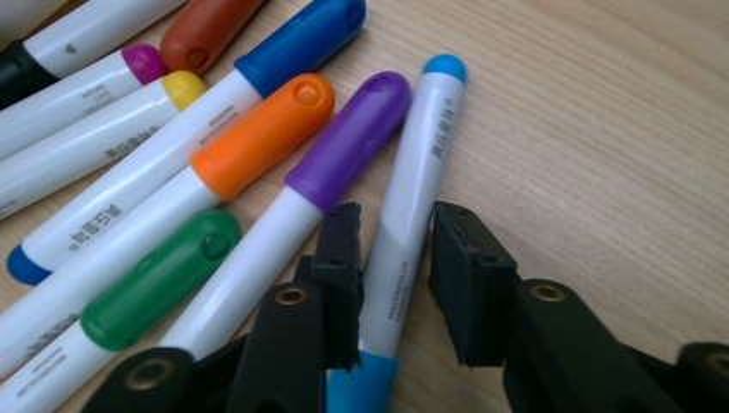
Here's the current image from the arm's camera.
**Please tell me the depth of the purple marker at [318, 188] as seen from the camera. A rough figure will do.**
The purple marker at [318, 188] sits about 11 cm away.

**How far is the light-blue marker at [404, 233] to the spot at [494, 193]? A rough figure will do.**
Around 4 cm, point to point.

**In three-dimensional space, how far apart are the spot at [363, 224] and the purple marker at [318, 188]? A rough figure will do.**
It's about 2 cm.

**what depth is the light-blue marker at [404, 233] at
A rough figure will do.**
Close to 9 cm.

